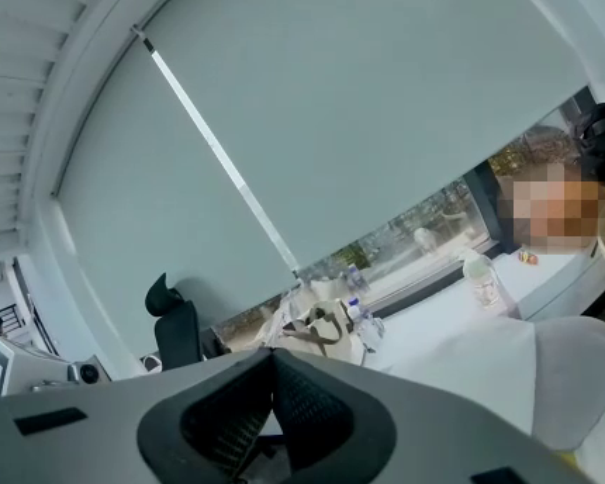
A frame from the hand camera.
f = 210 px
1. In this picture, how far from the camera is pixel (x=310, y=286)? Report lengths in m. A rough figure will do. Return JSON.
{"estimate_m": 1.27}
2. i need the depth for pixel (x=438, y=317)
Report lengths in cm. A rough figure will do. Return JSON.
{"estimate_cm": 73}
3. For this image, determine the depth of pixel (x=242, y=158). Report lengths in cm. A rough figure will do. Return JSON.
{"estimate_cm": 83}
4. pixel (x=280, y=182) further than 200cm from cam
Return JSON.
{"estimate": false}
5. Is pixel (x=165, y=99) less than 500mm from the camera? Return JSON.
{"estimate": false}
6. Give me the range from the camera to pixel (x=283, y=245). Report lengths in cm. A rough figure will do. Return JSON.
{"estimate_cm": 87}
